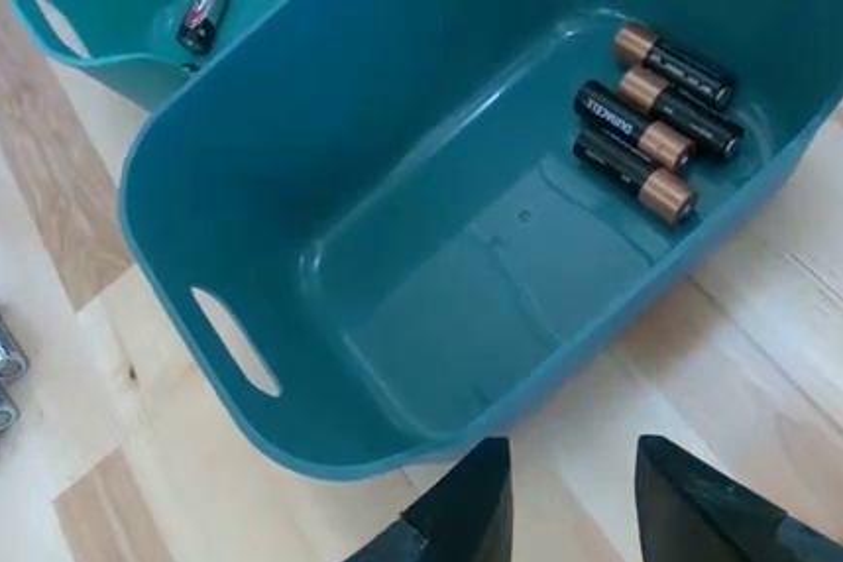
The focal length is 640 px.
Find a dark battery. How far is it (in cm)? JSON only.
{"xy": [610, 116], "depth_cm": 23.3}
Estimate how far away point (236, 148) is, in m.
0.22
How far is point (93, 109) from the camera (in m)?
0.34
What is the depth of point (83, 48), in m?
0.27
